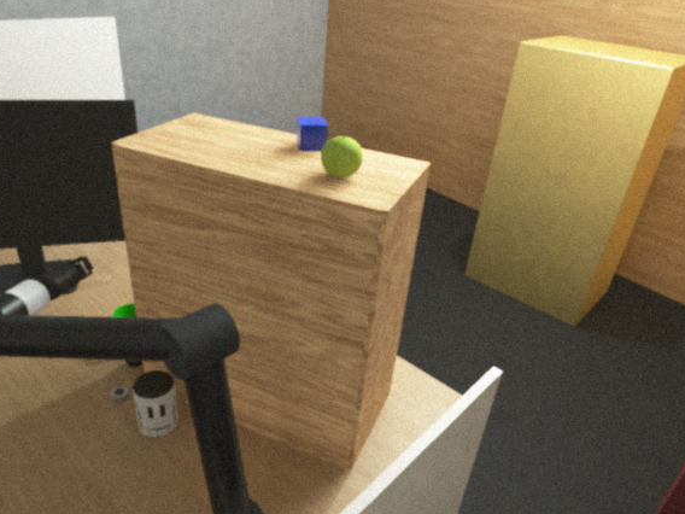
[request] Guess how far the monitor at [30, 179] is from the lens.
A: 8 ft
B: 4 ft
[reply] B
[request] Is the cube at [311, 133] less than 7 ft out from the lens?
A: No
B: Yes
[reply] B
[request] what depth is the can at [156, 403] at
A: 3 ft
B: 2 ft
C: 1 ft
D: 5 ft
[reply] A
